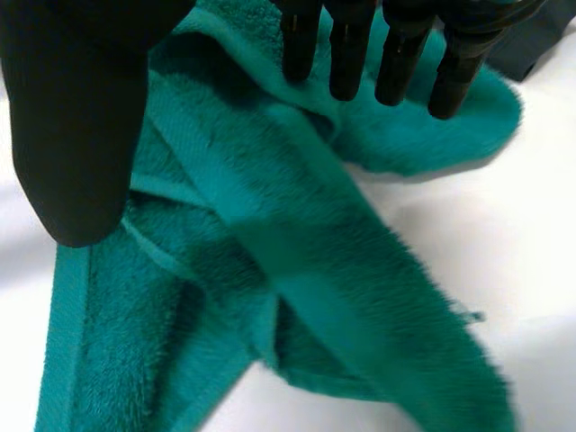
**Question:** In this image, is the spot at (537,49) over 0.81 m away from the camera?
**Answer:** no

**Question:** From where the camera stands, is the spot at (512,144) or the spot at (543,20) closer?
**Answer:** spot at (512,144)

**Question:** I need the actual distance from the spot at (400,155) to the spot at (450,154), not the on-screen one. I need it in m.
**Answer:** 0.041

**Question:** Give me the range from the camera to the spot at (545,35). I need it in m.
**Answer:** 0.356

